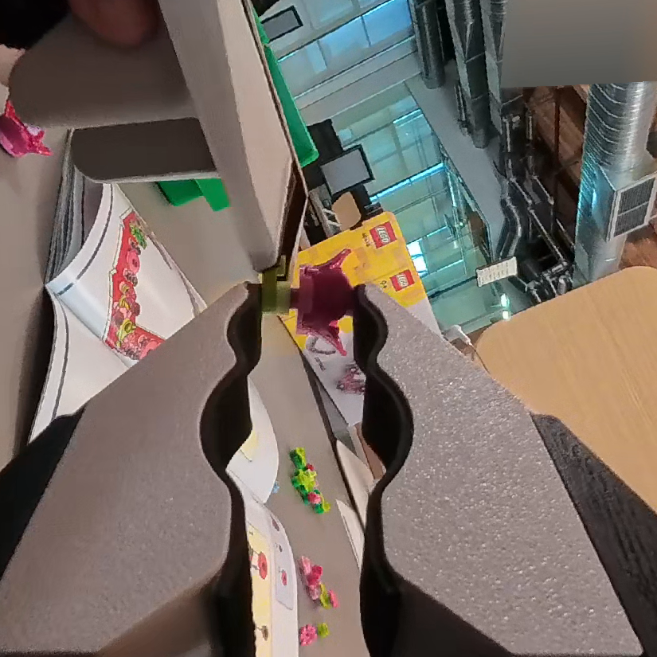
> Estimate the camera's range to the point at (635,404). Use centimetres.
Approximately 61.9 centimetres
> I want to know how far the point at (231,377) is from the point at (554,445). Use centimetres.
Approximately 5.0 centimetres
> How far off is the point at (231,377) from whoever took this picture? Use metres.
Approximately 0.103 metres
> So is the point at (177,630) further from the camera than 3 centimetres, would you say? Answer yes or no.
Yes
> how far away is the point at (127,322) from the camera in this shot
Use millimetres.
Approximately 246 millimetres
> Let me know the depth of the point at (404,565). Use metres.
Approximately 0.072 metres
